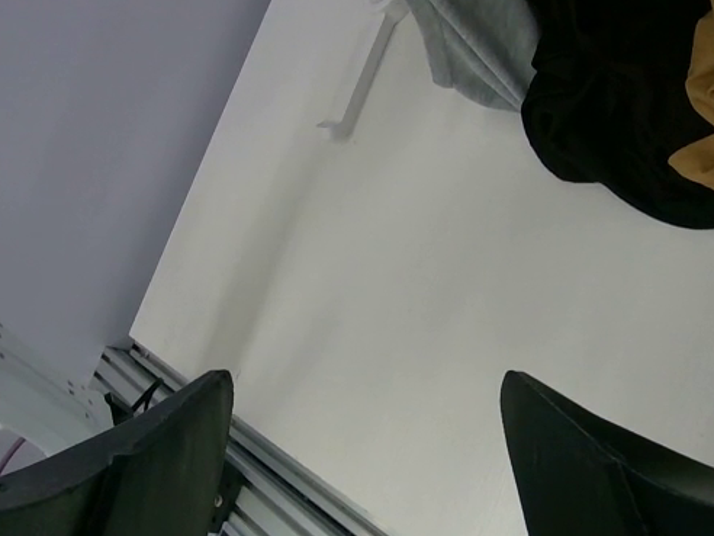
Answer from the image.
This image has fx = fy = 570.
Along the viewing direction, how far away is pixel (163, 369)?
around 784 mm
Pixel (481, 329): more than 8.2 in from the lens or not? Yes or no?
yes
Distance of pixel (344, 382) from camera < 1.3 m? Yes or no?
yes
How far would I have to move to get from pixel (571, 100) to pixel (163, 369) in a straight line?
around 621 mm
